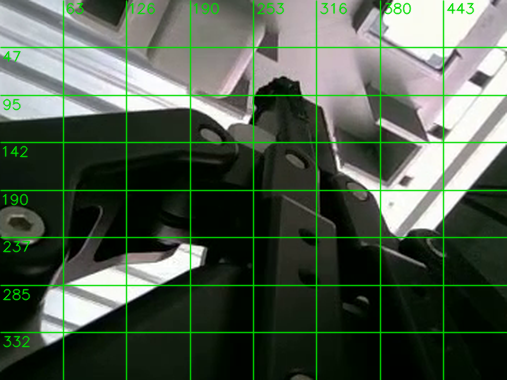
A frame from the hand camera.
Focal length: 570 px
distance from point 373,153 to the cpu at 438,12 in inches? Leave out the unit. 4
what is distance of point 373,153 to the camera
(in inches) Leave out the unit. 13
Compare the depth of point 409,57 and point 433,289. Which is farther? point 409,57
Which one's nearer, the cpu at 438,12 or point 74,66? cpu at 438,12
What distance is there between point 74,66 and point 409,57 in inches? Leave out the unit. 8
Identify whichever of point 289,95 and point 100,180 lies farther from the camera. point 289,95
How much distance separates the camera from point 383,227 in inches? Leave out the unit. 5
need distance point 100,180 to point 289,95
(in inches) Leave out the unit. 3
